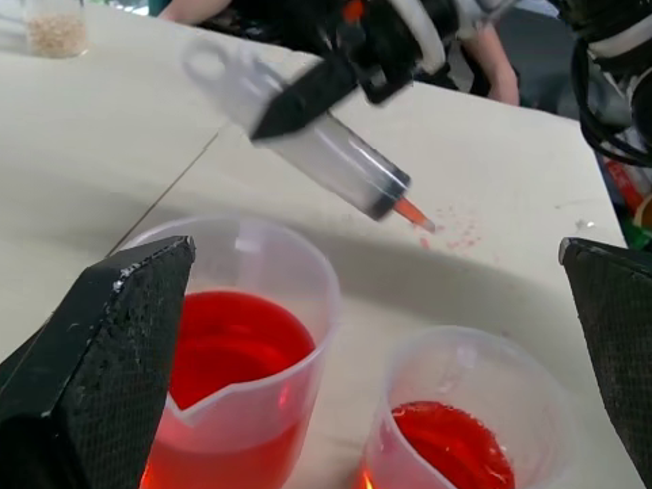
depth reading for pixel <439, 271> - 15.5 in.
pixel <564, 211> distance to camera - 19.4 in.
pixel <616, 388> camera range - 3.3 in.
range to pixel <308, 407> - 9.2 in.
